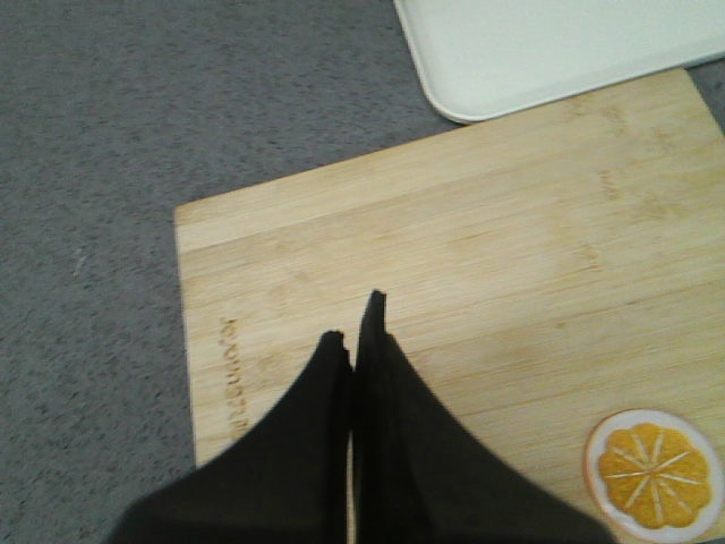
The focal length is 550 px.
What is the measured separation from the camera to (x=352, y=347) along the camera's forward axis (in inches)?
12.06

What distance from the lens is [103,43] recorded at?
45.7cm

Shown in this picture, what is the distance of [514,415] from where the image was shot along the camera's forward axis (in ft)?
0.910

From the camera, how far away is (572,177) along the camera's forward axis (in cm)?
32.3

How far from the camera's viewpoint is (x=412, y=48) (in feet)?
1.250

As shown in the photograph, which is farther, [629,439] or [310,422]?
[629,439]

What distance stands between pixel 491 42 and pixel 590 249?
169 millimetres

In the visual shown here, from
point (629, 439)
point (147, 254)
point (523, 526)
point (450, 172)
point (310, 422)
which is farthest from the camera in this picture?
point (147, 254)

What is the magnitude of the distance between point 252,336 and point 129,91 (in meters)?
0.237

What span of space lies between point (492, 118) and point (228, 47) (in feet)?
0.709

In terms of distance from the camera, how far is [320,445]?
75mm

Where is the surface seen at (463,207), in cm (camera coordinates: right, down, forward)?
(5.9, -2.3, 32.6)

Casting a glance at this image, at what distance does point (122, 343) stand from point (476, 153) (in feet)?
0.813

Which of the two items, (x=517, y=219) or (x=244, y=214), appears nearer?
(x=517, y=219)

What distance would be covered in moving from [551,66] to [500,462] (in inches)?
13.74

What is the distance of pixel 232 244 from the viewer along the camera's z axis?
342 millimetres

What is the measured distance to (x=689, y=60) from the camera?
340 mm

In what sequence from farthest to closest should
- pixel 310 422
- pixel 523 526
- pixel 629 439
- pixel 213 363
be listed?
pixel 213 363
pixel 629 439
pixel 310 422
pixel 523 526

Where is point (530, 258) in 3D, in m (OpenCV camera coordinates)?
(0.092, 0.007, 0.308)

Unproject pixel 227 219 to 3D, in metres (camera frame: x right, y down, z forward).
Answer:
(-0.086, -0.017, 0.350)

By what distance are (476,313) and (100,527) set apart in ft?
0.774

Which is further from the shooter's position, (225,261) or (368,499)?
(225,261)

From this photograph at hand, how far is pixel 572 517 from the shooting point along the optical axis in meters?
0.061
